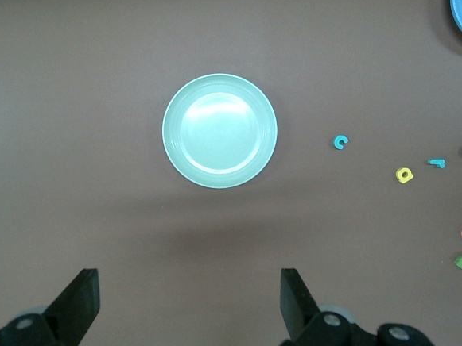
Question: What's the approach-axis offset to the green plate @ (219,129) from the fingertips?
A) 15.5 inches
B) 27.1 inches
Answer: A

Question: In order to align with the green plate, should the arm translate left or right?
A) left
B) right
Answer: B

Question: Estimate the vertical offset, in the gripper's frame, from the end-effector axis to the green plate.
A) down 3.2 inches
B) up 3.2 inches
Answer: B

